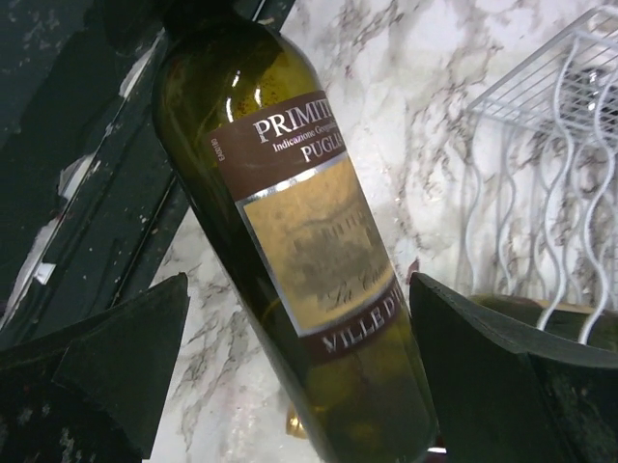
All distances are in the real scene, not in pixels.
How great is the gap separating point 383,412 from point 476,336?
3.50 inches

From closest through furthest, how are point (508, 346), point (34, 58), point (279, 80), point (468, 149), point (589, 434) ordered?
point (589, 434), point (508, 346), point (279, 80), point (34, 58), point (468, 149)

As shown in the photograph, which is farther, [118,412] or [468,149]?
[468,149]

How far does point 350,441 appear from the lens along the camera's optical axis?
0.162 metres

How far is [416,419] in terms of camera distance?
164mm

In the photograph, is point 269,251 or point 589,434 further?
point 269,251

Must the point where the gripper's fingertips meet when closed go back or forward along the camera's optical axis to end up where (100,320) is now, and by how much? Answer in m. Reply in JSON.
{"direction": "back", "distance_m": 0.050}

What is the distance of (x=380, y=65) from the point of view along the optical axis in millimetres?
380

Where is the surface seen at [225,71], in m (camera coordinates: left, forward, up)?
(0.032, 0.138, 0.060)

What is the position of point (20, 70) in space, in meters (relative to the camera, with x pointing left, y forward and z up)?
(0.237, 0.304, 0.133)

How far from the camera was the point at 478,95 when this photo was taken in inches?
15.76

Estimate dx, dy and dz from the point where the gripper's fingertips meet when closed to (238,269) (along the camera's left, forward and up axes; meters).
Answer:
(0.024, 0.008, 0.005)

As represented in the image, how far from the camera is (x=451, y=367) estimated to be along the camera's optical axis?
0.104 m

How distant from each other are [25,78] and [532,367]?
392 mm

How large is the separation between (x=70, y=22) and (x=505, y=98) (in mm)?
426

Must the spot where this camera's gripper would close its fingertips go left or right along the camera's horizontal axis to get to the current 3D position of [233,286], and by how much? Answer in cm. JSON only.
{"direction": "left", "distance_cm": 3.0}

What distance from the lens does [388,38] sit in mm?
386

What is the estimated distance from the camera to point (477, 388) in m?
0.088

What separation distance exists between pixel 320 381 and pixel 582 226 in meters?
0.388

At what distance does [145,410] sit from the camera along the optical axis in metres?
0.111

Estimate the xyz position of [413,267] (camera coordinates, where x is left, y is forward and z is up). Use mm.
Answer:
(-96, 357, -32)

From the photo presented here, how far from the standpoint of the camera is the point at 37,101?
0.304 meters

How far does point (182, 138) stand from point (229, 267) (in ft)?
0.184

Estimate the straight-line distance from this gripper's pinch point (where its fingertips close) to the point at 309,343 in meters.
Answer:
0.026

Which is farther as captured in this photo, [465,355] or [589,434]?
[465,355]

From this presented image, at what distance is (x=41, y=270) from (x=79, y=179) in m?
0.077

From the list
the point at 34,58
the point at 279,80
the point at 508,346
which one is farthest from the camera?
the point at 34,58
